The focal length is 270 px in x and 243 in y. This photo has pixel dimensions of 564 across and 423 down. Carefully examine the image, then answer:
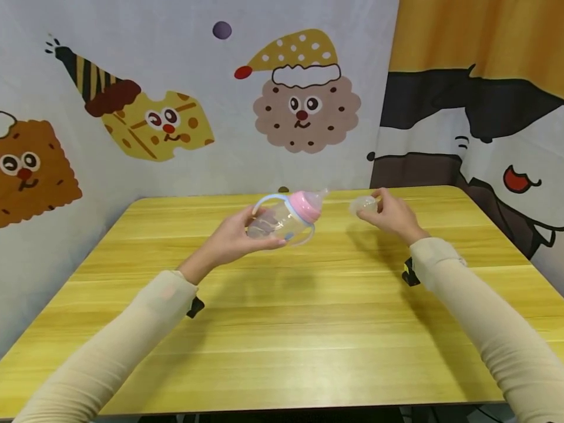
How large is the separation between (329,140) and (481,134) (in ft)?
1.31

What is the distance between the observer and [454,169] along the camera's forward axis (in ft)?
2.70

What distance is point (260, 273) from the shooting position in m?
0.60

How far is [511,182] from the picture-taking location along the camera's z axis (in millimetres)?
620

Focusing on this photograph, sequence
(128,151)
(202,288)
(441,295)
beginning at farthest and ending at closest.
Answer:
(128,151) → (202,288) → (441,295)

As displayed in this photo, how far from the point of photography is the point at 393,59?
0.61m

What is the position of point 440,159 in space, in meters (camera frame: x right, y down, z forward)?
(0.479, -0.173, 0.801)

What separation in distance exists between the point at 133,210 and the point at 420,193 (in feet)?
2.77

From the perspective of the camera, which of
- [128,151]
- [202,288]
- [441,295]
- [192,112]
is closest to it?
[441,295]

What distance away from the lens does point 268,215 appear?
523 millimetres

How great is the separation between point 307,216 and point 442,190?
0.59m

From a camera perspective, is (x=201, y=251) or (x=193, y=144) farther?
(x=193, y=144)

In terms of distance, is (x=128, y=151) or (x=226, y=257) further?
(x=128, y=151)

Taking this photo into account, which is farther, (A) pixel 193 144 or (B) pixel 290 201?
(A) pixel 193 144

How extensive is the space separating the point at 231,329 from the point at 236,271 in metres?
0.14

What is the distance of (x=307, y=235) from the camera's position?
1.578ft

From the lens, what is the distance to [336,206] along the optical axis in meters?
0.79

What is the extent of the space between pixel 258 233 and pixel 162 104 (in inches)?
17.74

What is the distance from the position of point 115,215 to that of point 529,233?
105.3cm

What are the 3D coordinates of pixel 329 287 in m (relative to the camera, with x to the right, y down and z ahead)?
(0.097, 0.172, 0.557)

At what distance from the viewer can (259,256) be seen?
63.9cm

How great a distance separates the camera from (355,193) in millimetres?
921

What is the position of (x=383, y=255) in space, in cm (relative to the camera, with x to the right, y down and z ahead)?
(23.3, 11.2, 61.5)
